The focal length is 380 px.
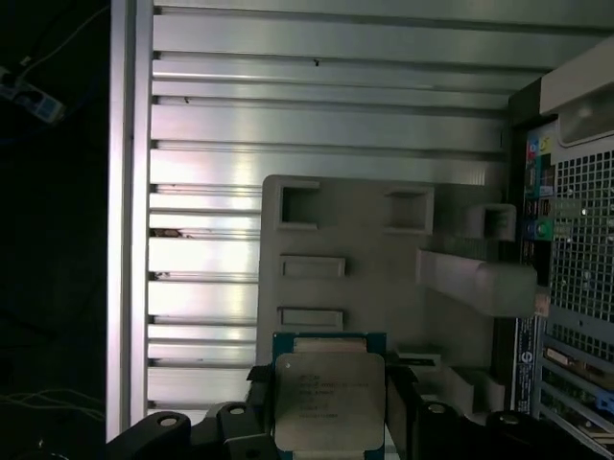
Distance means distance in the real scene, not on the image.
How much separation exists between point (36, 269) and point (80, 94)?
537mm

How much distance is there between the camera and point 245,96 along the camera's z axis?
0.339 m

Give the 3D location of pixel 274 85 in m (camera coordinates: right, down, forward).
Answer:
(-0.029, -0.134, 0.340)

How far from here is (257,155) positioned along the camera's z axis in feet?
1.119

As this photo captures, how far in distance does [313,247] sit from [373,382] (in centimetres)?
20.3

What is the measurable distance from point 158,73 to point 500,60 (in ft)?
1.017

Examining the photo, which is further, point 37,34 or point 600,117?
point 37,34

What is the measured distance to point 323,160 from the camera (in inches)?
13.51

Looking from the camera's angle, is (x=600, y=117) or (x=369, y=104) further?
(x=369, y=104)

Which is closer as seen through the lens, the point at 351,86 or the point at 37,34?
the point at 351,86

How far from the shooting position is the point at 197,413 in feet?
1.145

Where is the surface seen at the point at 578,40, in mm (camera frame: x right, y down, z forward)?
(250, -179, 345)

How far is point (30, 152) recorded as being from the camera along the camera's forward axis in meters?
1.100

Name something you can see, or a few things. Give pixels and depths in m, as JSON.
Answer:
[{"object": "small square silvery-topped cpu", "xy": [329, 399], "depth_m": 0.141}]

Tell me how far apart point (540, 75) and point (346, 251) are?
0.243 meters

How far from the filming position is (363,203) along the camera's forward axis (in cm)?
33.9

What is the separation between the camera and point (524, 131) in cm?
33.0

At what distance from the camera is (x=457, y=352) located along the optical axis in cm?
34.7
